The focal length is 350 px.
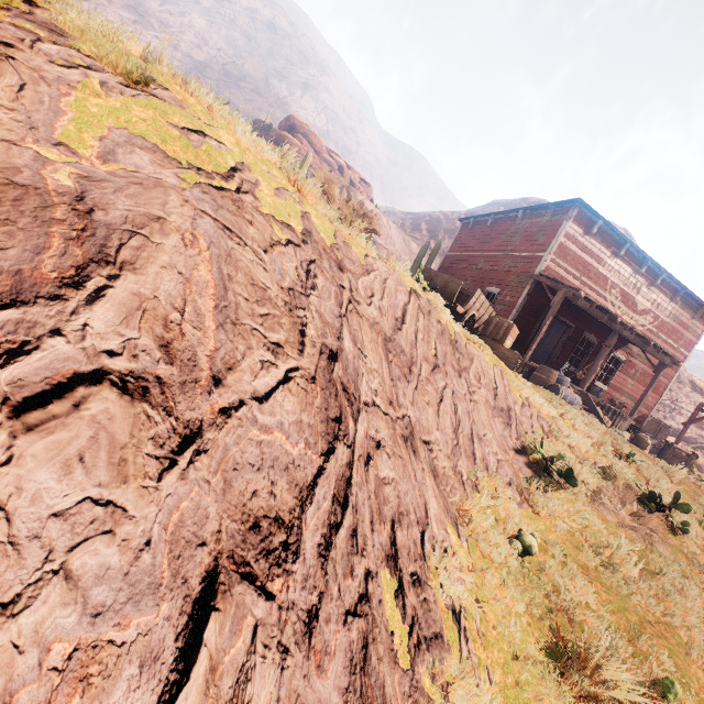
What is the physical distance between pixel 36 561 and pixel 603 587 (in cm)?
545

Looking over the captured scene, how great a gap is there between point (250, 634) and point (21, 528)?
0.87 metres

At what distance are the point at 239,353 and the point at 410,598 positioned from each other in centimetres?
208

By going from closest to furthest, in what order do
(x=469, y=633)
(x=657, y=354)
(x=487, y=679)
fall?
(x=487, y=679) → (x=469, y=633) → (x=657, y=354)

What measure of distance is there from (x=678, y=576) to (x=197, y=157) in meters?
7.37

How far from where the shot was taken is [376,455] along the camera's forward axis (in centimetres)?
305

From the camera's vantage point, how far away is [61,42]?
7.80 ft

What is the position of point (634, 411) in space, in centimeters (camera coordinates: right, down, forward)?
(1149, 244, 1434)

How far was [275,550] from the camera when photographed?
4.94 feet

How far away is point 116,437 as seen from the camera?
1.14 metres

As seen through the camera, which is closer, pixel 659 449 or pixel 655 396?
pixel 655 396

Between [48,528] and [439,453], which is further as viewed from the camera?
[439,453]

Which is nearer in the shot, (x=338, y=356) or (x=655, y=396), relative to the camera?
(x=338, y=356)

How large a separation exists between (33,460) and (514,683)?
338cm

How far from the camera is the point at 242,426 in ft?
5.13

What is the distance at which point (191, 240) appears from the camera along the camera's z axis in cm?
172

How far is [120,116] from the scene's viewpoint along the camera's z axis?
7.16 ft

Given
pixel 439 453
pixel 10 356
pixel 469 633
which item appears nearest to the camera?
pixel 10 356

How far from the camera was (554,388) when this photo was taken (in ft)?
36.4

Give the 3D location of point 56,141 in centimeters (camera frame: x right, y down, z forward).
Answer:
(-143, -102, 170)

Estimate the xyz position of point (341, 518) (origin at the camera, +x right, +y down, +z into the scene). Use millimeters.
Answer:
(-61, 974, 2057)

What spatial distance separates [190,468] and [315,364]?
41.8 inches

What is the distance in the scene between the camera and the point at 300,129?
4841 centimetres
